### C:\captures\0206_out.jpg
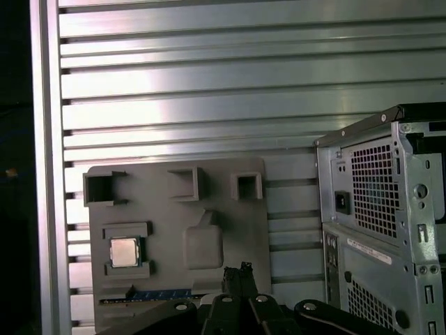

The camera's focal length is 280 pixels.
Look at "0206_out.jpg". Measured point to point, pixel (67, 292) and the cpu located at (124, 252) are 0.101m apart.
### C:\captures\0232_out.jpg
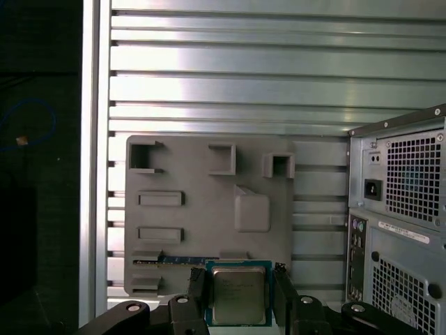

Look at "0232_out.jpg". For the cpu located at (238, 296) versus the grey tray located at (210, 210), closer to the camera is the cpu.
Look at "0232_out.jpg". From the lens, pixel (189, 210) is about 0.358m away.
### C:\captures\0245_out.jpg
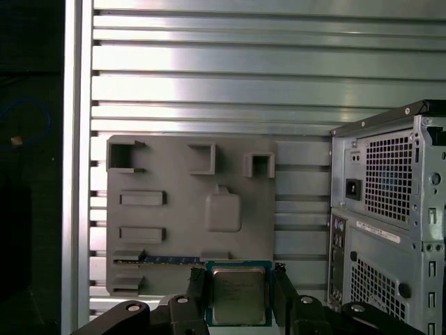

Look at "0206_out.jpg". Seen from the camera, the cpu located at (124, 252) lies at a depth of 0.326m.
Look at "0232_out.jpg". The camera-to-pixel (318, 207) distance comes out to 0.367m.
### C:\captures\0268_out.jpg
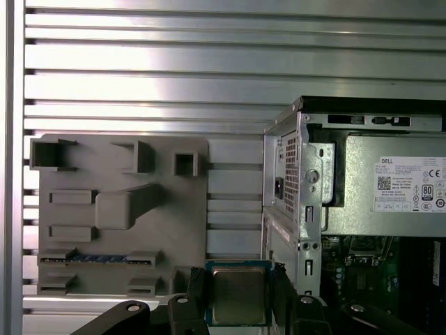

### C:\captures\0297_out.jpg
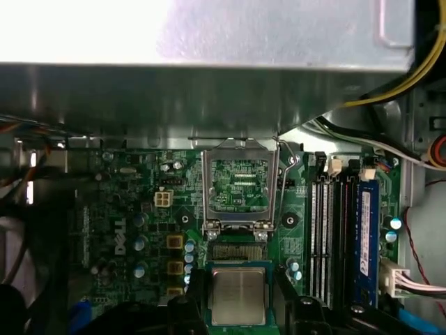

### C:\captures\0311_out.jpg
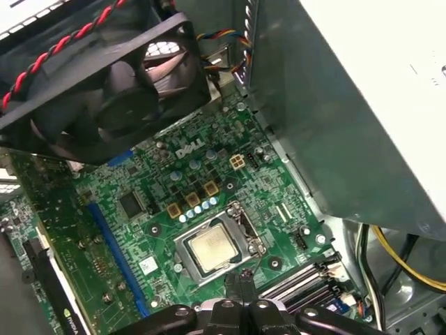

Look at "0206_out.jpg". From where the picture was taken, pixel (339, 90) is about 0.351m away.
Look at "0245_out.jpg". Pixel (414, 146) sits 0.204m from the camera.
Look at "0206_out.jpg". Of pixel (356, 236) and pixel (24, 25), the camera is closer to pixel (356, 236).
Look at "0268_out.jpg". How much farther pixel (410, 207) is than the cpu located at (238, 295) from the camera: 0.061m.
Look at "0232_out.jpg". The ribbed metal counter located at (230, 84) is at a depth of 0.364m.
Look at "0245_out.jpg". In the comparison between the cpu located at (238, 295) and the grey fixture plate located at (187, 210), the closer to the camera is the cpu.
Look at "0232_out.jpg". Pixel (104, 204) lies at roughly 0.363m from the camera.
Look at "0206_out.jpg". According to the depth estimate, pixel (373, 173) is 0.241m from the camera.
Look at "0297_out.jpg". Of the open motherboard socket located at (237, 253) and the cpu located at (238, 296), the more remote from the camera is the open motherboard socket.
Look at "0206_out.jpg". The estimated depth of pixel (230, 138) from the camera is 0.350m.
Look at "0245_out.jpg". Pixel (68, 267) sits 0.365m from the camera.
